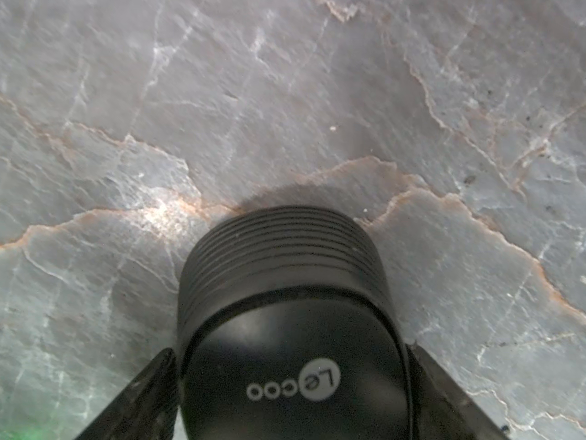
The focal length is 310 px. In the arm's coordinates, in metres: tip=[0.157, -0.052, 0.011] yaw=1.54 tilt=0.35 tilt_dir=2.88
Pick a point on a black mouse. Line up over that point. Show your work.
Black mouse: at (292, 351)
Going straight down, the gripper lands at: (290, 371)
Gap right in the picture ≈ -0.002 m
Gap up in the picture ≈ 0.024 m
Picture right, in the arm's axes = (cos(yaw), sin(yaw)) = (cos(1.54), sin(1.54)) = (0.031, 1.000)
Picture up, in the arm's axes = (-sin(yaw), cos(yaw)) = (-1.000, 0.031)
Move = gap right × picture right + gap up × picture up = -0.002 × (0.031, 1.000) + 0.024 × (-1.000, 0.031) = (-0.024, -0.001) m
New position = tip + move = (0.157, -0.052) + (-0.024, -0.001) = (0.133, -0.053) m
Length of the move = √((-0.024)² + (-0.001)²) = 0.024 m
Lined up already (within 0.02 m)? 0.024 ≥ 0.02, so no
